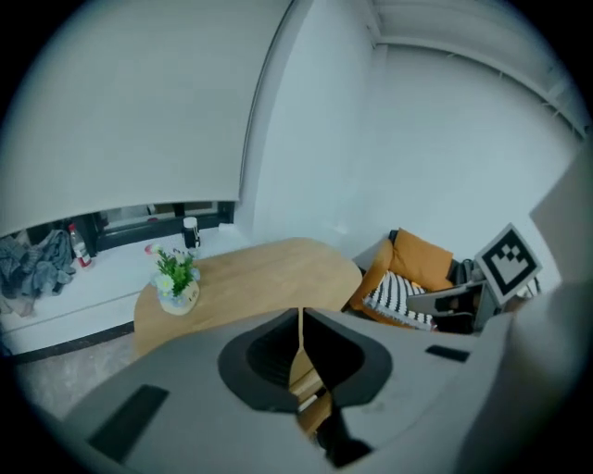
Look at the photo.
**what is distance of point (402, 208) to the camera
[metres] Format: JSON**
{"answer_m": 1.091}

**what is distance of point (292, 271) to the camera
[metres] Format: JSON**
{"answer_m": 0.607}

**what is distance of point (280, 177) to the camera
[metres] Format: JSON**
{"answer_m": 0.779}

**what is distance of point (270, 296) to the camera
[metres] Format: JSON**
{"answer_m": 0.461}

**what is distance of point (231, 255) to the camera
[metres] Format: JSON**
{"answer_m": 0.599}

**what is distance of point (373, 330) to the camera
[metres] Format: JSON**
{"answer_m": 0.063}

